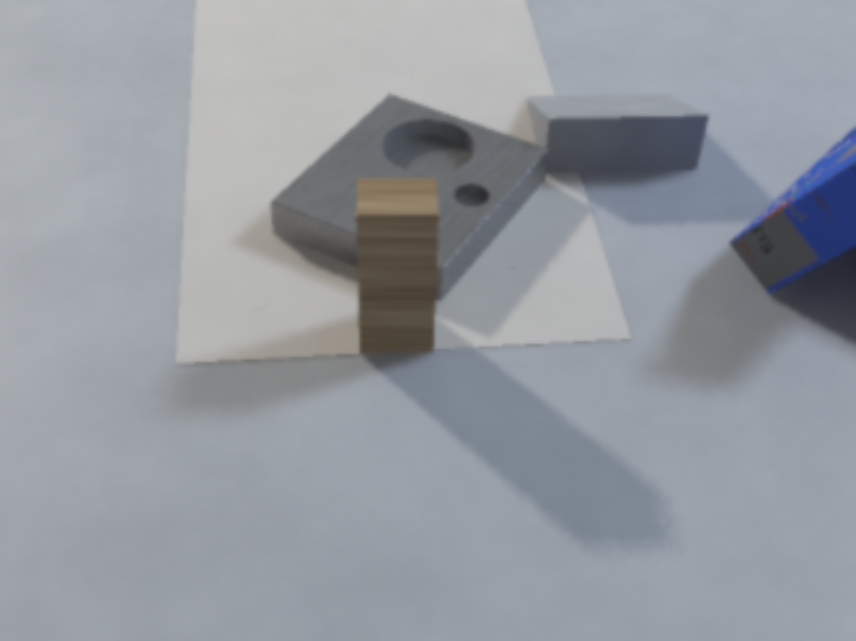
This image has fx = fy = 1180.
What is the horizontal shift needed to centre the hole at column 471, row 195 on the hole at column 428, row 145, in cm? 4.6
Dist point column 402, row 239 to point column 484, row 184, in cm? 11.9
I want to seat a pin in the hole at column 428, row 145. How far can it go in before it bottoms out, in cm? 1.1
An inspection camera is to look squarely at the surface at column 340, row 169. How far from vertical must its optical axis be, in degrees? 0
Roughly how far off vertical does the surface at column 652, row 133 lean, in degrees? 0
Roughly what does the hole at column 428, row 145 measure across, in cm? 4.9
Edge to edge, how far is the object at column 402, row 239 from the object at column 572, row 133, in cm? 12.8
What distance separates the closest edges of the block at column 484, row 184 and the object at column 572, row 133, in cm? 0.5
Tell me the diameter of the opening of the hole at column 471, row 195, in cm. 1.8
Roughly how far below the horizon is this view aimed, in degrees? 43
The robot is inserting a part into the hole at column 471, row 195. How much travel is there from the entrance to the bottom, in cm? 0.6
